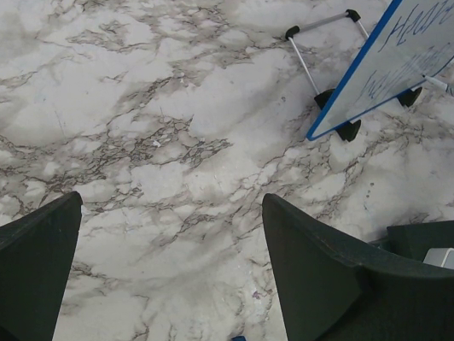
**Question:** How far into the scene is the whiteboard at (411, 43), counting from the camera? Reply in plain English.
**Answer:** The z-distance from the camera to the whiteboard is 34.4 cm.

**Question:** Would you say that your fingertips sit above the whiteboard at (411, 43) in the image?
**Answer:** No.

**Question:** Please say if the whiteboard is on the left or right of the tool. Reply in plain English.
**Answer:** With the gripper as reference, the whiteboard sits to the right.

